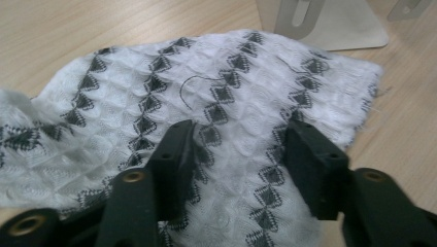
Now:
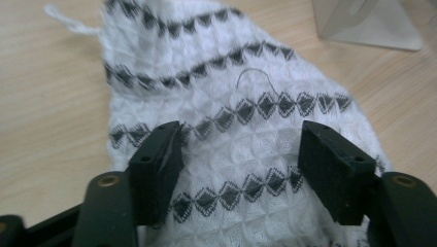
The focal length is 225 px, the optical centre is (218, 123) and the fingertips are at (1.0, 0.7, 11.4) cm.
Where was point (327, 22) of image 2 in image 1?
[274, 29]
